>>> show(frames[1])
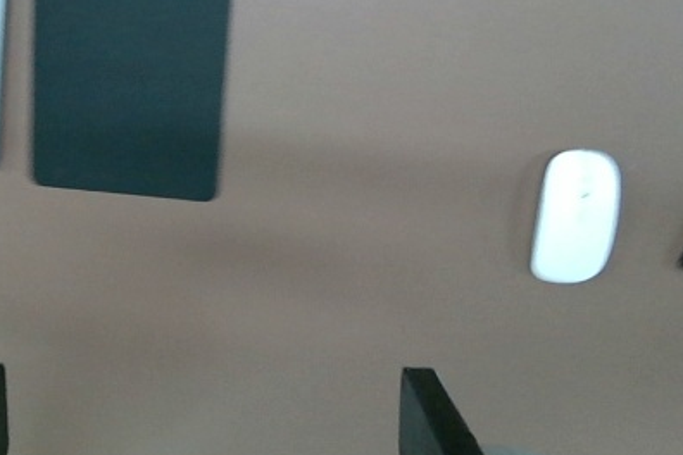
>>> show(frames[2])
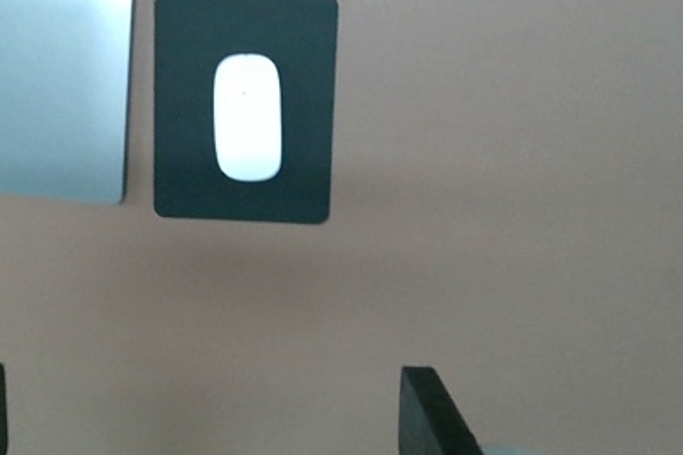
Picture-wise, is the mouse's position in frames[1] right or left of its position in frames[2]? right
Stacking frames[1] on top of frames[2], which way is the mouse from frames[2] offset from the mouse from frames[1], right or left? left
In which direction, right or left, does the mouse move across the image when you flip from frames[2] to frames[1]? right
